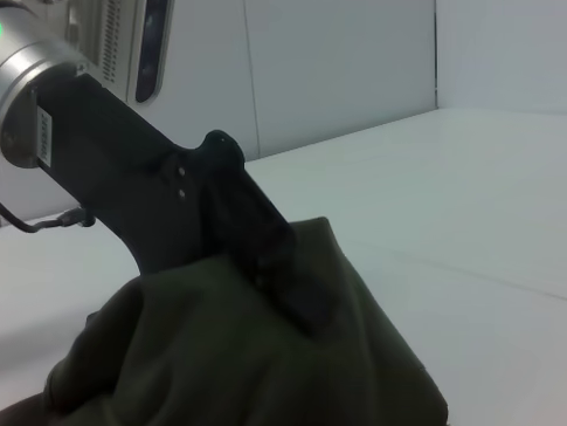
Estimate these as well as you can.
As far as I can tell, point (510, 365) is 430 mm from the camera.
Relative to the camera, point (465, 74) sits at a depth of 1214 mm.
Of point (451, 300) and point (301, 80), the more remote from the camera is point (301, 80).
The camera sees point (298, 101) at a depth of 1088 mm.
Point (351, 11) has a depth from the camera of 1116 mm.
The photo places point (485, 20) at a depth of 1153 mm.
